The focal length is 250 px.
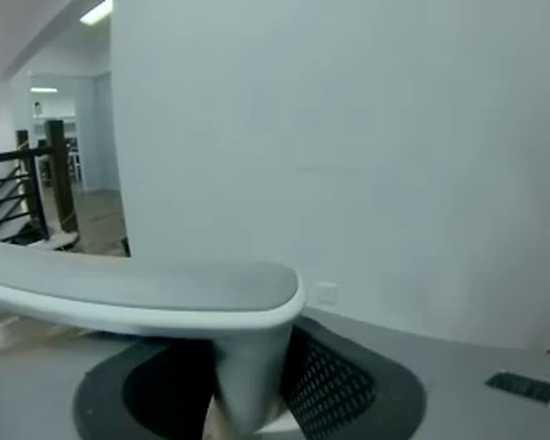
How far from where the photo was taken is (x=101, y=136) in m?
4.07

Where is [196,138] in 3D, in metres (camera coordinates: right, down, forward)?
(-0.363, -0.379, 1.087)

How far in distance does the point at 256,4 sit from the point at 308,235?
38.12 inches

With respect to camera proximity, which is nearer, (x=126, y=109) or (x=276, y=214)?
(x=276, y=214)

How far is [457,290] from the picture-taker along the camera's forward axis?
2.858ft

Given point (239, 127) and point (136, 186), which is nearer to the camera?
point (239, 127)

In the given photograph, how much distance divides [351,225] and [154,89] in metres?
1.15

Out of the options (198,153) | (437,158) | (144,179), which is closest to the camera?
(437,158)

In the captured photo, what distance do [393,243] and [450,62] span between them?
0.65 metres

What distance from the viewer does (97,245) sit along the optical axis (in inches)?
83.09

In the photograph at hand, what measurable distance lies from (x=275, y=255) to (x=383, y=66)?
0.85 meters

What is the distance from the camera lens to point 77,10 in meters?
1.19

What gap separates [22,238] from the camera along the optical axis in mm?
1811

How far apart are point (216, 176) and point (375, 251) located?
740mm

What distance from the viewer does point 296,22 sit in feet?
2.54

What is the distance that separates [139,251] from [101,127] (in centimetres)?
407.8

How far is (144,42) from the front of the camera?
102.3cm

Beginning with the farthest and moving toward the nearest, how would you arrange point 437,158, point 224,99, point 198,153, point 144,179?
point 144,179, point 198,153, point 224,99, point 437,158

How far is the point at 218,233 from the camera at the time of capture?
1210 mm

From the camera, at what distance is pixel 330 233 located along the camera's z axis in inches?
39.20

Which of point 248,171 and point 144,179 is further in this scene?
point 144,179

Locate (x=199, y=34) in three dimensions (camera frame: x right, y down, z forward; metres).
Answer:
(-0.322, -0.832, 0.911)

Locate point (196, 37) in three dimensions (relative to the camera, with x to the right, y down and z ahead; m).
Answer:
(-0.341, -0.825, 0.923)
